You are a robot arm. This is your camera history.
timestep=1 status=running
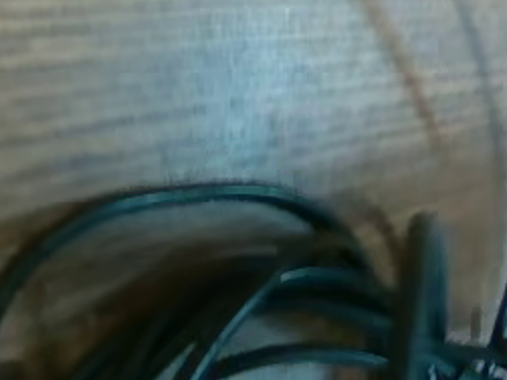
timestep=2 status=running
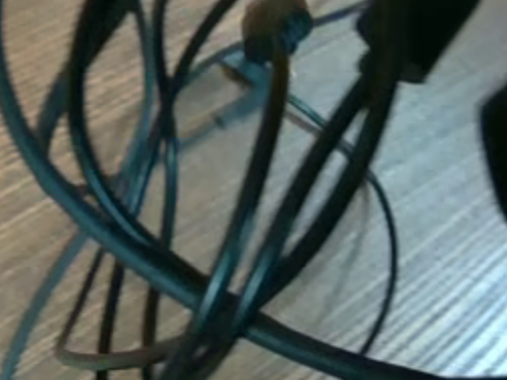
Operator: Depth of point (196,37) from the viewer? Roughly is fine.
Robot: 11 in
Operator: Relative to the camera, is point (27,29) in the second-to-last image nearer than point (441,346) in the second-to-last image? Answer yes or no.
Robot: Yes
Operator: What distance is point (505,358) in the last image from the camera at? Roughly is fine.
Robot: 12 in
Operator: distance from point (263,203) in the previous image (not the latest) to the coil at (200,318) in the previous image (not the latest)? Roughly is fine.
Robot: 1 in
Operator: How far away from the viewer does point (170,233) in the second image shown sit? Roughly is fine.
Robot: 10 in
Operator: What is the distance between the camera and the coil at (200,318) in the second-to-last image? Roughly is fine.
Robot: 4 in
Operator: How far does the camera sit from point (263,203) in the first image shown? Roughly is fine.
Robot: 5 in
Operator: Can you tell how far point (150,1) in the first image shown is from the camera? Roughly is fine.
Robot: 4 in
